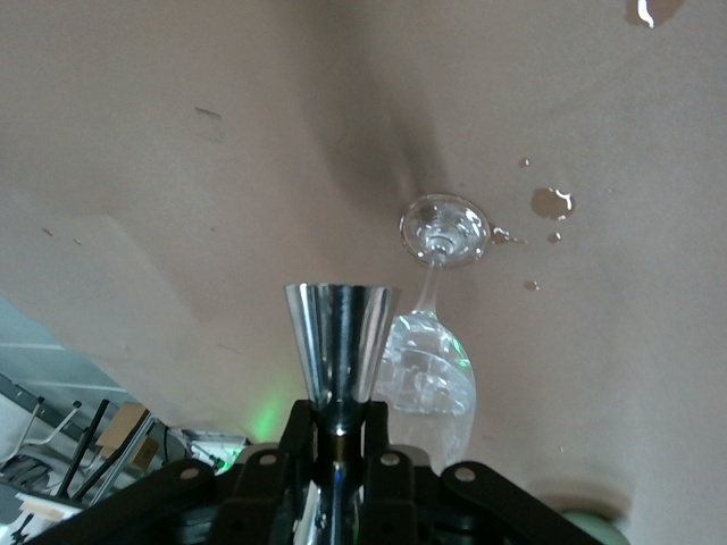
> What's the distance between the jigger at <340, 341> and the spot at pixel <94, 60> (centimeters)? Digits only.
30.5
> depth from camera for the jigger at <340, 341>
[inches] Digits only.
5.2
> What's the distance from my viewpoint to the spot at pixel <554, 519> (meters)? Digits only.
0.094
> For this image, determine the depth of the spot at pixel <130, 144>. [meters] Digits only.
0.353
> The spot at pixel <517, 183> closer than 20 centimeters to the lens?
No.
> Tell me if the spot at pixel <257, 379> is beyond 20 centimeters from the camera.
Yes.
